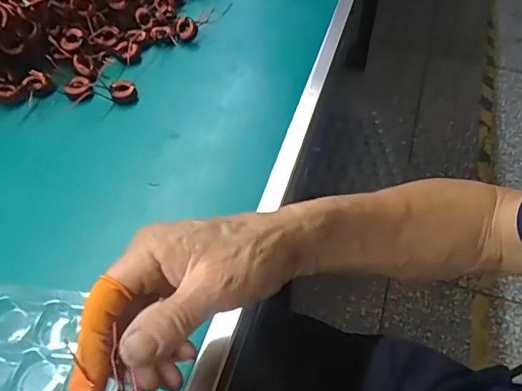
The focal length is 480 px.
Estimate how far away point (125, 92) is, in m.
0.496
